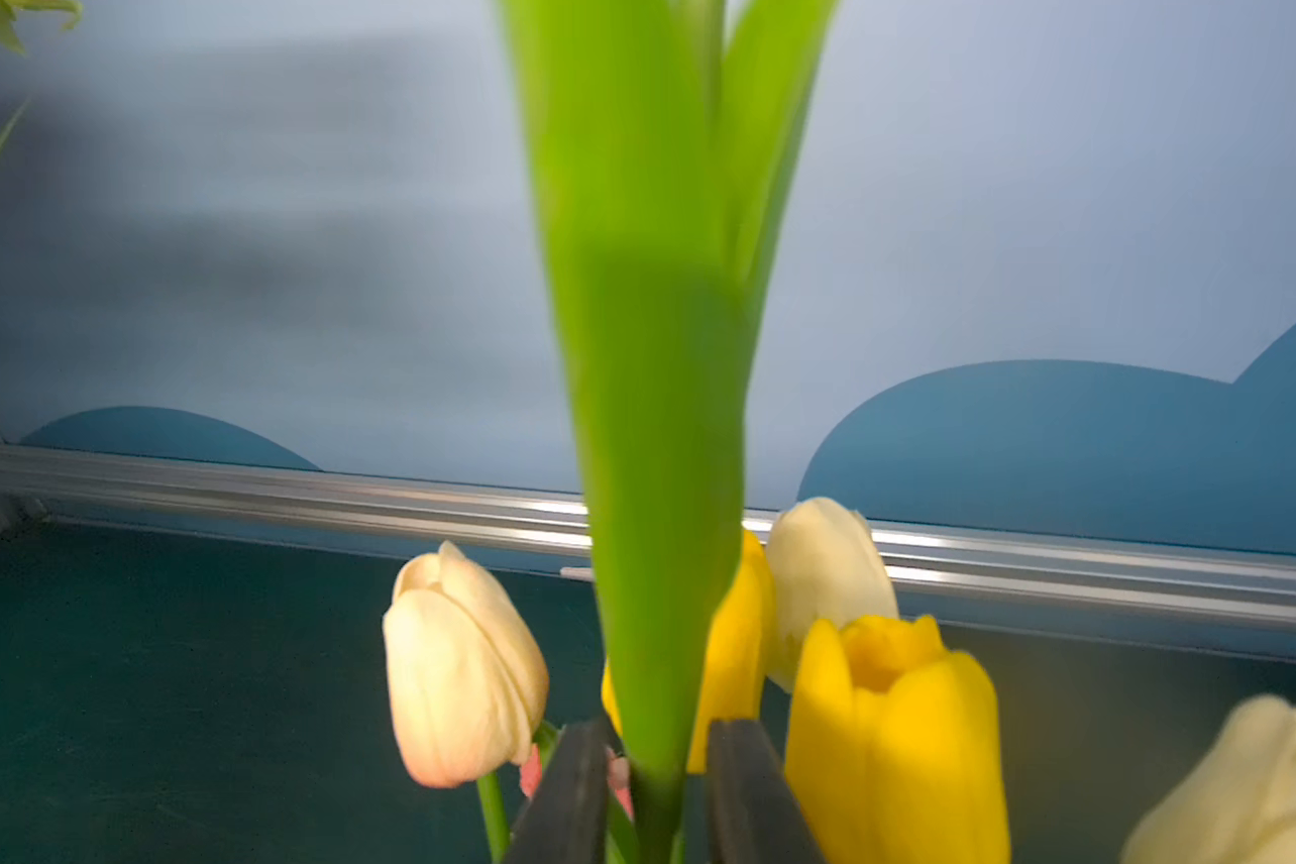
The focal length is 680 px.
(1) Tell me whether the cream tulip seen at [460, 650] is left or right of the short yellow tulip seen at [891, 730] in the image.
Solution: Left.
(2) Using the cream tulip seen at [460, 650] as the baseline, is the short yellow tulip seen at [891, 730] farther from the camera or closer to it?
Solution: Closer.
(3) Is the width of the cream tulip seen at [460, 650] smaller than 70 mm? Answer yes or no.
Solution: Yes.
